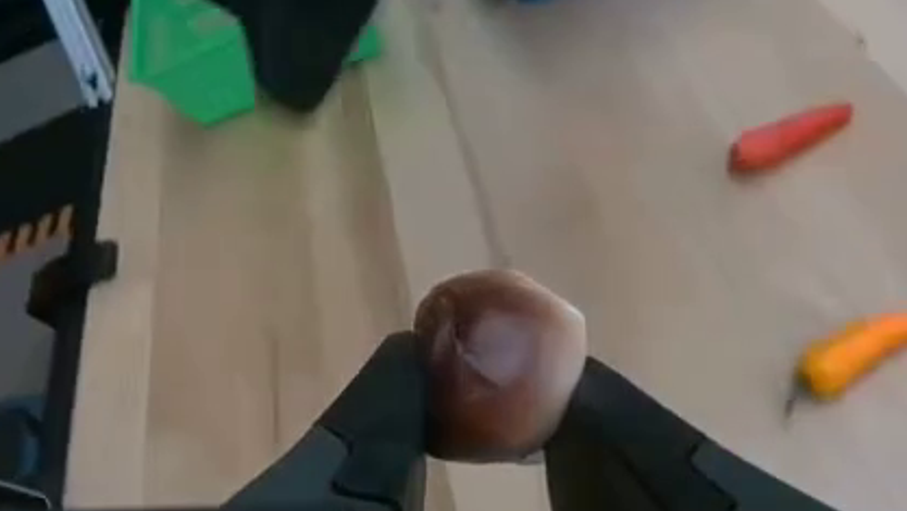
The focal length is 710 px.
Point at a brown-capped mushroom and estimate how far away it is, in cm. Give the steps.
Location: (499, 329)
Edges: (493, 270), (512, 460)
Size in the image = sqrt((512 - 493)^2 + (460 - 270)^2) = 191 px
Real size ≈ 2.5 cm
Depth = focal length * real size / size in the image = 710 * 2.5 / 191 = 9.3 cm
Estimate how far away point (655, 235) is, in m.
0.305
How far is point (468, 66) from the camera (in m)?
0.400
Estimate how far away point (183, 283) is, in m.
0.379
